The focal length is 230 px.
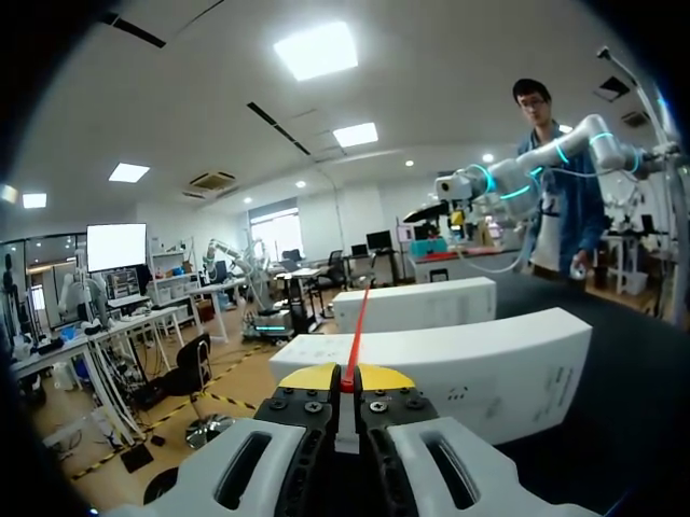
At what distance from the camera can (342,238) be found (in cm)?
525.4

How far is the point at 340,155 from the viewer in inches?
145.38

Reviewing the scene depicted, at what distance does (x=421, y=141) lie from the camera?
11.235 feet

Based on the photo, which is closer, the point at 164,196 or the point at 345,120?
the point at 345,120

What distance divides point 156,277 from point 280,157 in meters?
3.076

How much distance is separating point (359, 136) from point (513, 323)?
3439 millimetres

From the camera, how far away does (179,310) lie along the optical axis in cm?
340.4

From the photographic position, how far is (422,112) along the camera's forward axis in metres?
2.467

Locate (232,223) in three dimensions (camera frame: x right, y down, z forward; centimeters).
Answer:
(-316.9, -115.6, 548.8)

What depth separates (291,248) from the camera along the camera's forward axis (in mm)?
5384

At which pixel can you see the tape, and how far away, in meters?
(354,353), 0.171 meters

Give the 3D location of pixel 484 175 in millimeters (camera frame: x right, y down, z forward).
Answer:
(395, -270, 550)

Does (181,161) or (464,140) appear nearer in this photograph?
(181,161)

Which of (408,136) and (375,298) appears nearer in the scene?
(375,298)

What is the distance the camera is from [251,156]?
9.844 ft

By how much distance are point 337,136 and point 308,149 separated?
1.969ft

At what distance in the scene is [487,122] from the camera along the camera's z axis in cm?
259.9

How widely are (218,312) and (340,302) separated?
2762 millimetres
